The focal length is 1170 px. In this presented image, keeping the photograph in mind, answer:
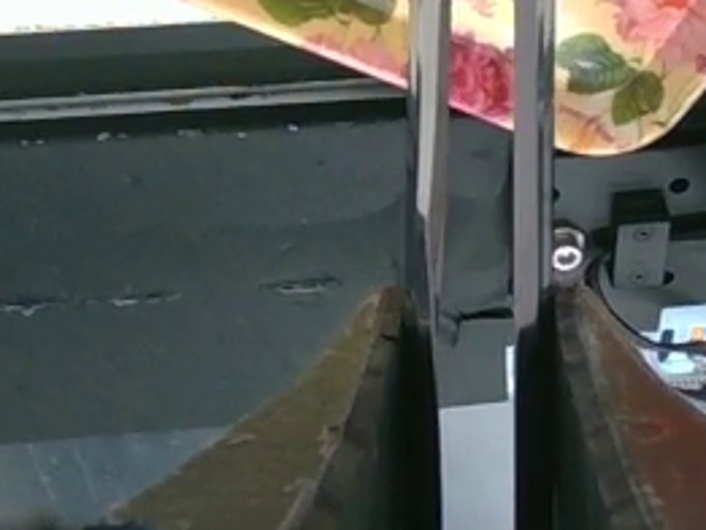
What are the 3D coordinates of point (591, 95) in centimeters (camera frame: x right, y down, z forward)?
(6.8, -4.8, 32.3)

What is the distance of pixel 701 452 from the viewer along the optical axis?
0.090 metres

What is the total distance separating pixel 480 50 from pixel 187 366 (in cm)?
15.7

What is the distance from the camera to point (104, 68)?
0.326 metres

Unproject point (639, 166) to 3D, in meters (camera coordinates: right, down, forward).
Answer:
(0.087, -0.030, 0.343)

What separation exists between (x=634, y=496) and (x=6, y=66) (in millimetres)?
277

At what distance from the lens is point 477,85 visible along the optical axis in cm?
31.0

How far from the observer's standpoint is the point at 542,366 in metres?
0.115

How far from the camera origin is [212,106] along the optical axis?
0.339 m

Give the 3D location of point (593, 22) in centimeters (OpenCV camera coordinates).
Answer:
(6.6, -6.6, 30.8)

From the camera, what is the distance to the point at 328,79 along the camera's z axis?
0.338m

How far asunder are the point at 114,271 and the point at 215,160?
0.054 meters

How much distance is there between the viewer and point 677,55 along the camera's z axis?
1.019 feet

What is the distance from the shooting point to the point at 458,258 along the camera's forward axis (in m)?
0.367

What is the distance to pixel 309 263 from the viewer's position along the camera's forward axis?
373mm

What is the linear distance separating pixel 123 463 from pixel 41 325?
7.5cm

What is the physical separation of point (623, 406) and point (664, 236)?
0.264m
